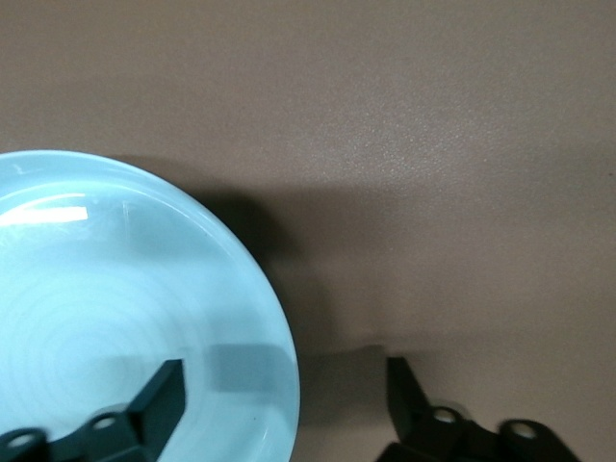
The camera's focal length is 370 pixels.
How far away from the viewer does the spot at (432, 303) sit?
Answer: about 6.1 in
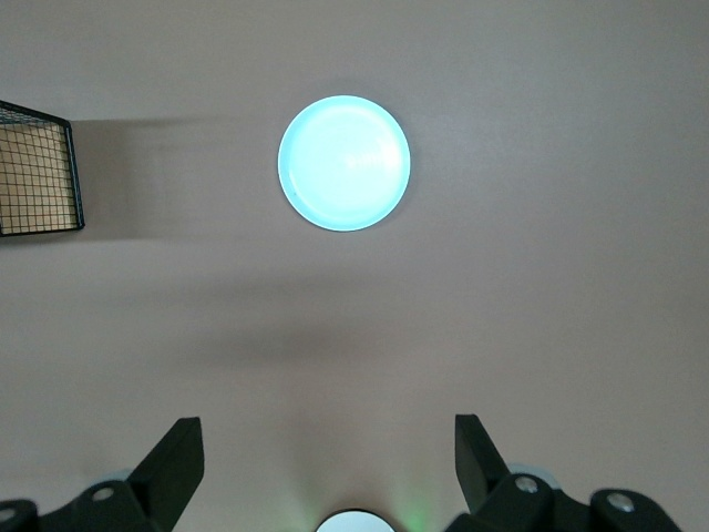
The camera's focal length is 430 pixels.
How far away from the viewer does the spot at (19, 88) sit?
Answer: about 23.9 in
